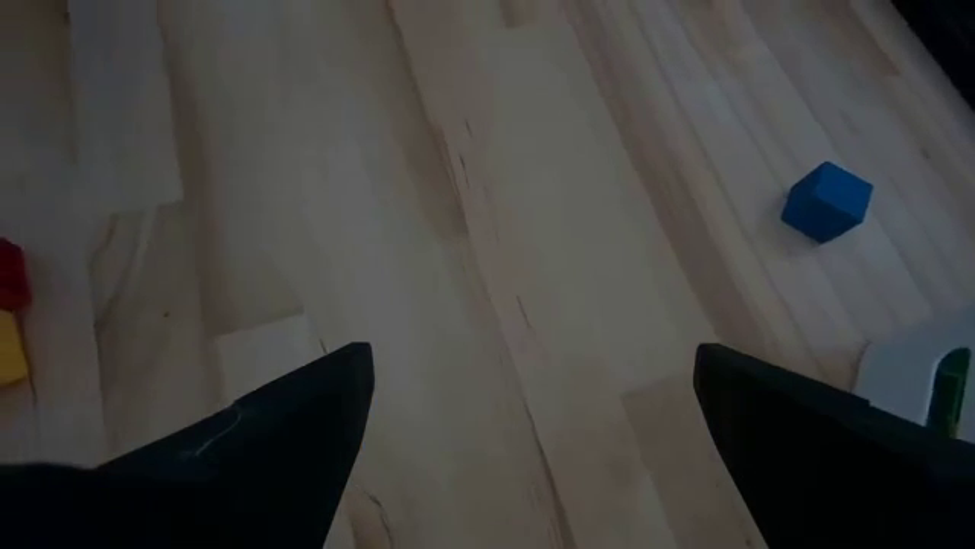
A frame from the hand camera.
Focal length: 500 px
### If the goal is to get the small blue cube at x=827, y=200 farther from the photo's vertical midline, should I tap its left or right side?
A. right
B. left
B

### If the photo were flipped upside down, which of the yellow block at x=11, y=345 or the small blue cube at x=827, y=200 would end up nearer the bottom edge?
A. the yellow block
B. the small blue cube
B

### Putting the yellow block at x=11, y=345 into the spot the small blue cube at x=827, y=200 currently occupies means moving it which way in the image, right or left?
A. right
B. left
A

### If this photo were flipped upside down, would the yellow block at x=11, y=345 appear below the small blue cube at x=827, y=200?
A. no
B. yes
A

